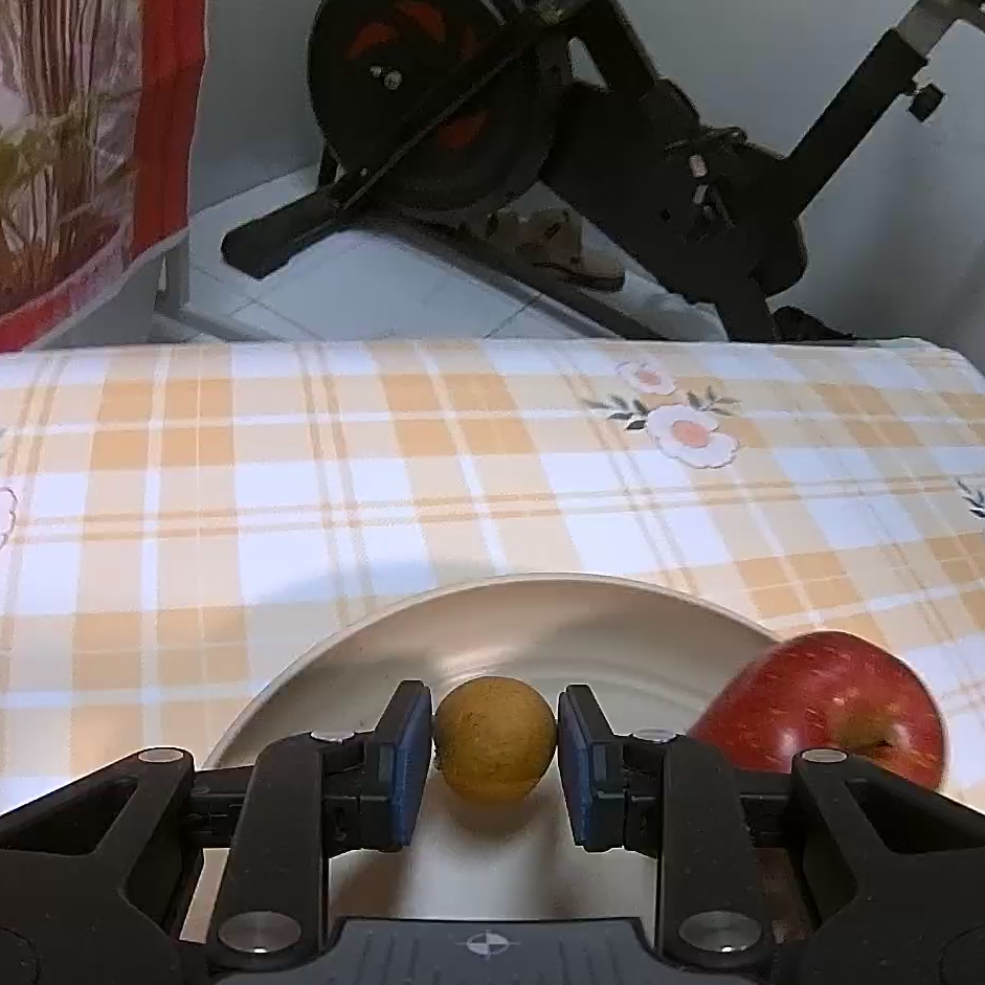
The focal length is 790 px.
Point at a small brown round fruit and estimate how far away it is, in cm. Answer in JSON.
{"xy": [496, 731], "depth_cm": 15.3}
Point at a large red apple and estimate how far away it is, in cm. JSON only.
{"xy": [822, 688], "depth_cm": 15.6}
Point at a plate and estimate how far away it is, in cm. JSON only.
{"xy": [653, 650], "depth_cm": 20.7}
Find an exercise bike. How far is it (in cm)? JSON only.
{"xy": [444, 93], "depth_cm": 103.6}
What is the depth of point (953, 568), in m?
0.288
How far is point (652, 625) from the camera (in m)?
0.208
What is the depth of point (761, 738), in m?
0.151
